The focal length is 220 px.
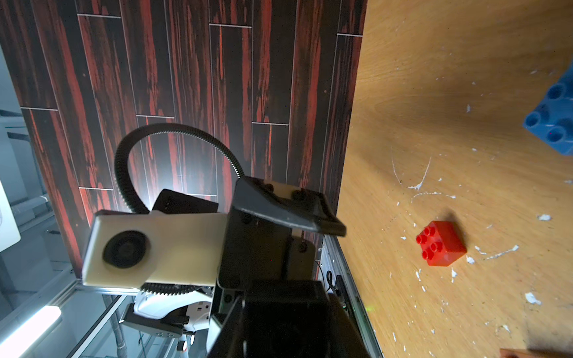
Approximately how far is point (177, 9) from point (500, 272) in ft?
2.523

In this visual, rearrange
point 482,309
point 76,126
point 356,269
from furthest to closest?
point 76,126
point 356,269
point 482,309

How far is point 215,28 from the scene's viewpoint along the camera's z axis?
0.586 m

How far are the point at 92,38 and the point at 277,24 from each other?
1.695ft

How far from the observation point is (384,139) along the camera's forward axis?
37.2 cm

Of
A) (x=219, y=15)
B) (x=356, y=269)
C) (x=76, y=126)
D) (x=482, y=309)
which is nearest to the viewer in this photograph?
(x=482, y=309)

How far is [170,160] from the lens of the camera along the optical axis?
70.7 centimetres

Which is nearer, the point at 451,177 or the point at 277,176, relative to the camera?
the point at 451,177

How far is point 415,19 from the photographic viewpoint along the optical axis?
11.88 inches

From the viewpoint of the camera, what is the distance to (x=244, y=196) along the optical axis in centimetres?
14.1

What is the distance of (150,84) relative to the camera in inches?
24.93

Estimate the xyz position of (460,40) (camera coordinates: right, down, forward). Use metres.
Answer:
(0.171, -0.126, 0.225)

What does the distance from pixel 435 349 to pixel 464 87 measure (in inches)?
9.87

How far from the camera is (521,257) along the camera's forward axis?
16.1 centimetres

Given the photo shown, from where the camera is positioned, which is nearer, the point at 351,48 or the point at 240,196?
the point at 240,196

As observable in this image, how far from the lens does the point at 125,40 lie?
1.961 feet

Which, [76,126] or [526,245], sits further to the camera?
[76,126]

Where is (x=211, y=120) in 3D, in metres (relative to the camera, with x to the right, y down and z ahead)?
(-0.227, -0.165, 0.662)

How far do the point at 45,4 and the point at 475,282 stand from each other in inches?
40.61

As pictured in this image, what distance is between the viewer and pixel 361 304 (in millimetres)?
445

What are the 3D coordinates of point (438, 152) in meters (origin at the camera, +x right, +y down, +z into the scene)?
(0.165, -0.027, 0.248)

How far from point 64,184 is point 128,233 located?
0.934 meters

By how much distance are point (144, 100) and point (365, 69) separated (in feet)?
2.013
